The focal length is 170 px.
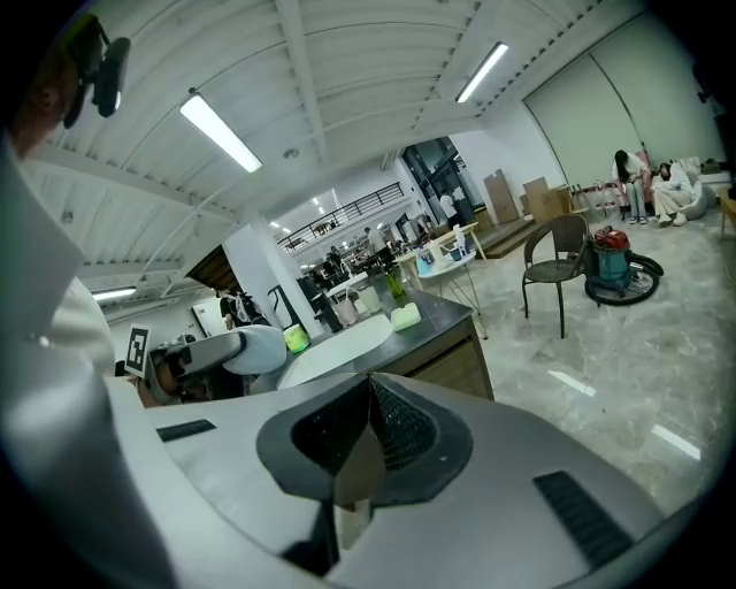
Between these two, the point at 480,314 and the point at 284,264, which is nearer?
the point at 480,314

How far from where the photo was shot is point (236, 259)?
285.1cm

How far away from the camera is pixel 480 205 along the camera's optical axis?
15.144ft

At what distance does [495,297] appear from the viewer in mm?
1703

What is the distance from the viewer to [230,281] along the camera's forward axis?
3745 mm

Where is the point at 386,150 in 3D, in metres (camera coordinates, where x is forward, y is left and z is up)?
(2.734, -0.288, 2.522)

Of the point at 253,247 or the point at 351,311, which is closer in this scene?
the point at 351,311

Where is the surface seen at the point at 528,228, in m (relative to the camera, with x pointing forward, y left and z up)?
(2.813, -3.305, 1.213)

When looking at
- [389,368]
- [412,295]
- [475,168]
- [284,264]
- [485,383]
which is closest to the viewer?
[389,368]

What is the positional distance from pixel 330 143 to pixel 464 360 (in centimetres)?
322.1

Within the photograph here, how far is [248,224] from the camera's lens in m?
2.832

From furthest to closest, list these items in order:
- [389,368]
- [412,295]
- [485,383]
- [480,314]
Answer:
[480,314] > [412,295] > [485,383] > [389,368]

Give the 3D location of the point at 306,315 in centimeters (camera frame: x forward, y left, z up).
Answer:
(286.3, 112.0, -51.5)

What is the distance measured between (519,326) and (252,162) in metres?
3.035

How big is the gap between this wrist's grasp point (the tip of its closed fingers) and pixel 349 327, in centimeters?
65.5

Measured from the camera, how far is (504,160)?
2922 mm

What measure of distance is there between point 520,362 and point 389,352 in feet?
3.448

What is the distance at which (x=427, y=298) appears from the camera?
1.984 ft

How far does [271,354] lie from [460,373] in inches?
18.21

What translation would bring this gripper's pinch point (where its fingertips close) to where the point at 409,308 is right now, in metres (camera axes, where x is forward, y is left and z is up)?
(0.441, -0.131, -0.021)

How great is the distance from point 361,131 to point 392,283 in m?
2.946

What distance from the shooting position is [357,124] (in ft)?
6.841

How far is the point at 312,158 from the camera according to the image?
2.408 metres

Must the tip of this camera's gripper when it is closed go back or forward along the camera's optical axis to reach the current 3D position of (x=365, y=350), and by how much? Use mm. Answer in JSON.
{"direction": "forward", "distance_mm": 379}

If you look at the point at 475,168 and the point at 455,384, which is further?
the point at 475,168

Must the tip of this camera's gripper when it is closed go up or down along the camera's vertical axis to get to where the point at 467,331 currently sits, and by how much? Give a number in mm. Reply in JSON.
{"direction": "down", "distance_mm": 64}

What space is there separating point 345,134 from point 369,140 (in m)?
0.604
